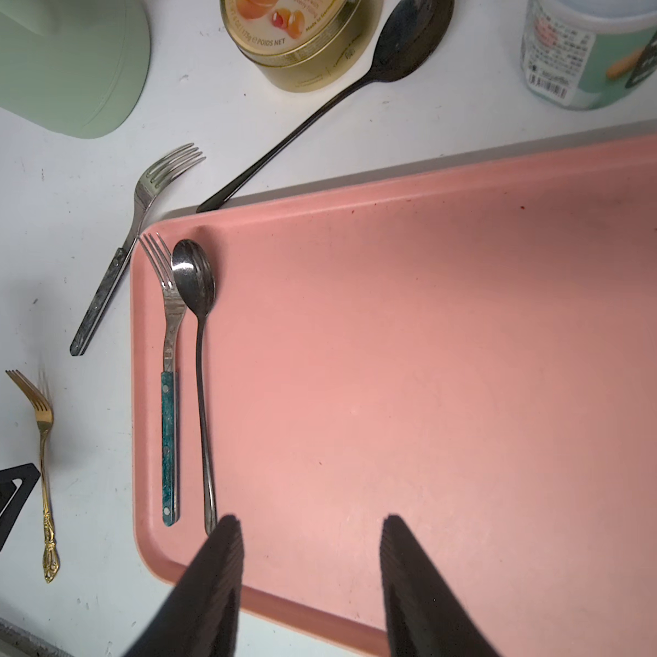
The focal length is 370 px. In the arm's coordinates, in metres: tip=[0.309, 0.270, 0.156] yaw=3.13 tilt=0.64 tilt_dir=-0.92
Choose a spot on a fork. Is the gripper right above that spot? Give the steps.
Fork: at (169, 397)
Spot straight below the gripper: (408, 421)
Error right in the image ≈ -0.185 m
Error up in the image ≈ 0.001 m
Image right, in the arm's axes = (cos(yaw), sin(yaw)) = (cos(3.13), sin(3.13)) = (-1.000, 0.012)
Image up, in the arm's axes = (-sin(yaw), cos(yaw)) = (-0.012, -1.000)
Move = error right × image right + error up × image up = -0.185 × (-1.000, 0.012) + 0.001 × (-0.012, -1.000) = (0.185, -0.003) m
Goal = tip + move = (0.309, 0.270) + (0.185, -0.003) = (0.494, 0.267) m
Distance to move = √(0.185² + (-0.003)²) = 0.185 m
Lined up (within 0.02 m)? 0.185 ≥ 0.02, so no
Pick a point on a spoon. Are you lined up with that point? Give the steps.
Spoon: at (192, 278)
Spot straight below the gripper: (408, 421)
Error right in the image ≈ -0.156 m
Error up in the image ≈ 0.087 m
Image right, in the arm's axes = (cos(yaw), sin(yaw)) = (cos(3.13), sin(3.13)) = (-1.000, 0.012)
Image up, in the arm's axes = (-sin(yaw), cos(yaw)) = (-0.012, -1.000)
Move = error right × image right + error up × image up = -0.156 × (-1.000, 0.012) + 0.087 × (-0.012, -1.000) = (0.155, -0.089) m
Goal = tip + move = (0.309, 0.270) + (0.155, -0.089) = (0.464, 0.181) m
Distance to move = √(0.155² + (-0.089)²) = 0.179 m
Lined up (within 0.02 m)? 0.179 ≥ 0.02, so no
